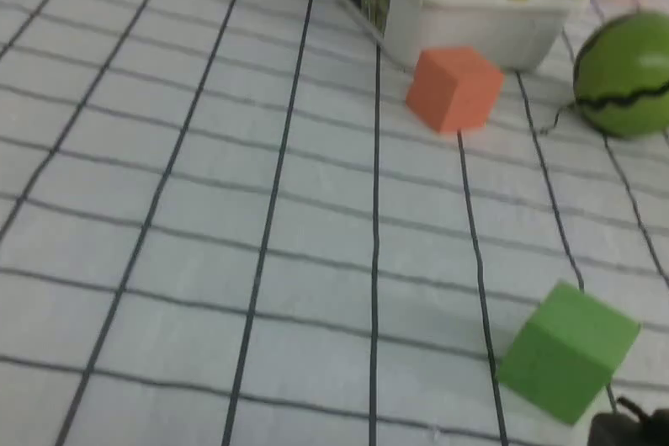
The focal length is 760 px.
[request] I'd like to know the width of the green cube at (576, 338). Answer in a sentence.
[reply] The physical width of the green cube at (576, 338) comes out to 3.3 centimetres.
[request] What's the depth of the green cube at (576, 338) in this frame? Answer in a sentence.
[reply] From where the picture was taken, the green cube at (576, 338) is about 26.4 centimetres away.
